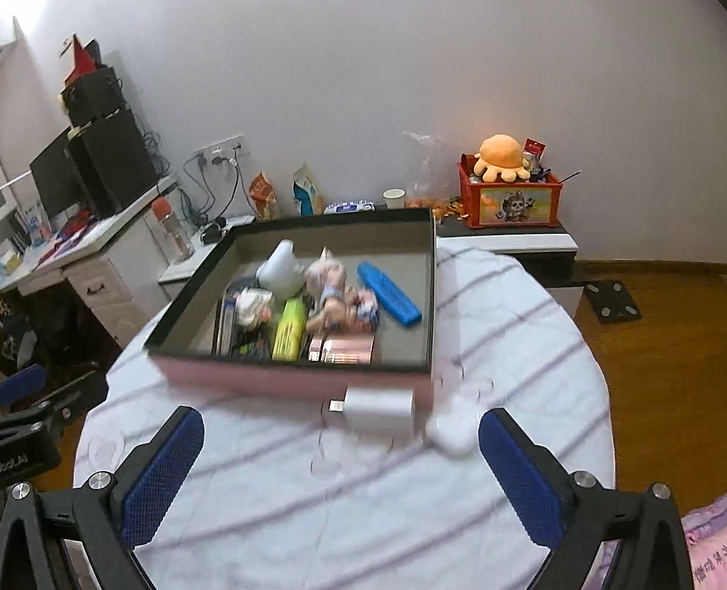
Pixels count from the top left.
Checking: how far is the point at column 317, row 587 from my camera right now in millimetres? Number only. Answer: 151
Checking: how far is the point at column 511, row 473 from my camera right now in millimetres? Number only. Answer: 81
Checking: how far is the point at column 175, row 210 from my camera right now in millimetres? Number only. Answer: 1208
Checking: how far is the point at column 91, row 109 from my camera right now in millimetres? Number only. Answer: 726
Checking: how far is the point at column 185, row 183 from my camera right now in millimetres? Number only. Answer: 1217
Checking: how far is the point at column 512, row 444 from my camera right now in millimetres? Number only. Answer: 83
